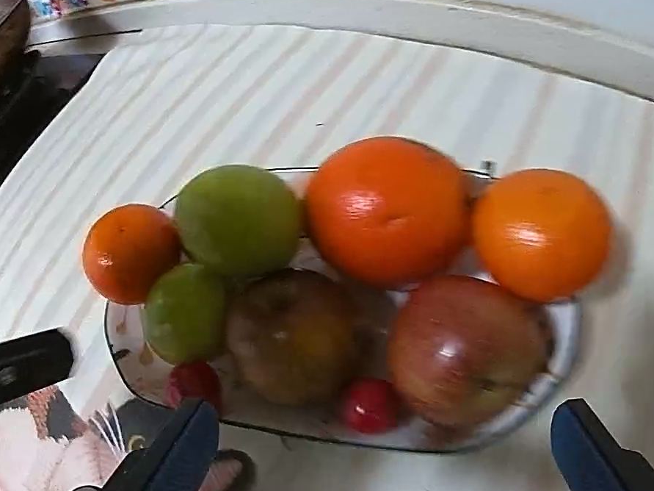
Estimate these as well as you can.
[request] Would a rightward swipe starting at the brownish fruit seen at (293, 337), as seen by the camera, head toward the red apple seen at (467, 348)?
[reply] Yes
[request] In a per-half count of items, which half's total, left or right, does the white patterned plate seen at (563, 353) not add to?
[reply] Left
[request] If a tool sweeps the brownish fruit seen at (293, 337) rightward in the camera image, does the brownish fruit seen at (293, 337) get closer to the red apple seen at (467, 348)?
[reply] Yes
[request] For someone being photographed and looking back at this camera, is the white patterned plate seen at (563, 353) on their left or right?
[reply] Left
